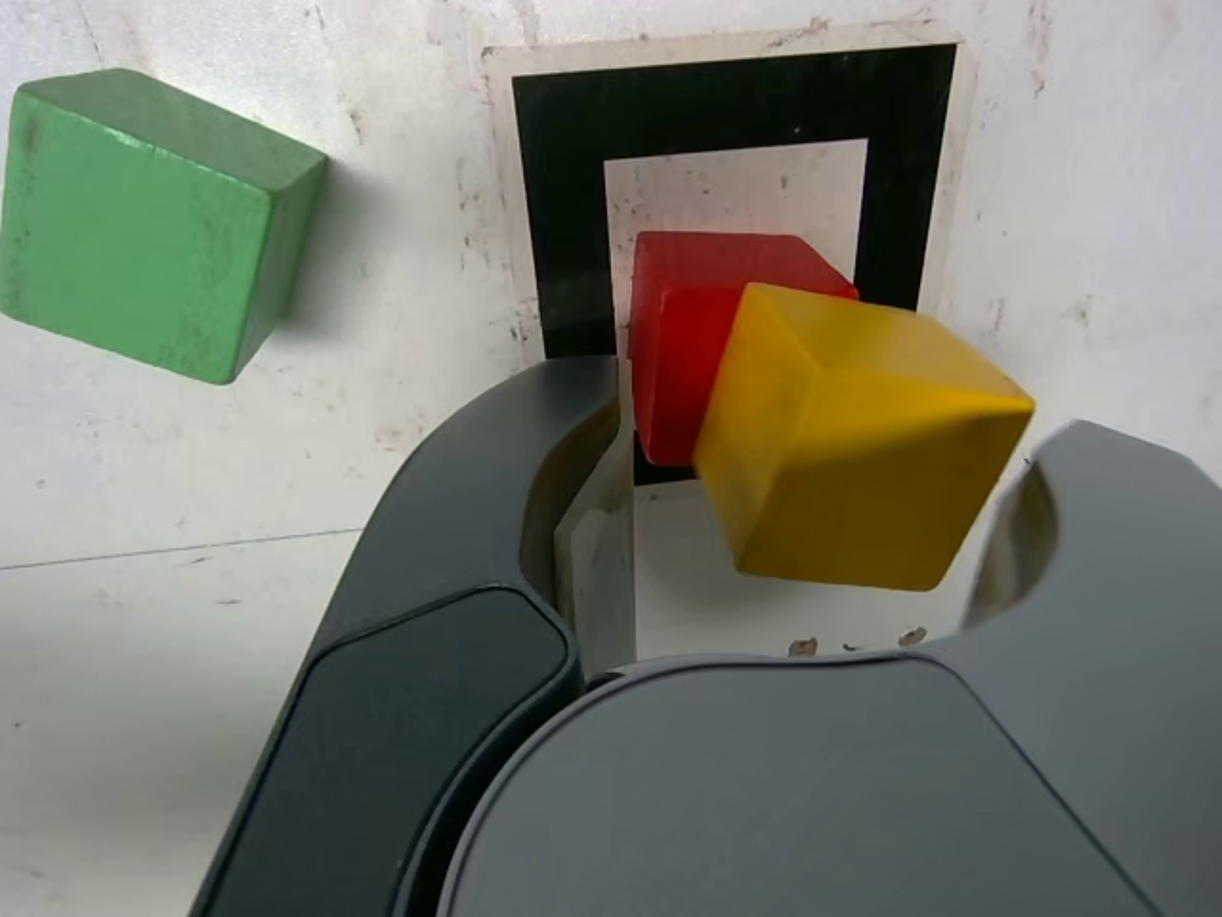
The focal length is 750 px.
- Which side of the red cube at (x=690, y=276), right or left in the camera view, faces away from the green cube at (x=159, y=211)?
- Right.
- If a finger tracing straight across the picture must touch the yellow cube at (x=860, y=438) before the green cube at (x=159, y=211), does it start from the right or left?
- Right.
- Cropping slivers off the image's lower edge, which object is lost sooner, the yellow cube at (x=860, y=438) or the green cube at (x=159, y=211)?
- The yellow cube.
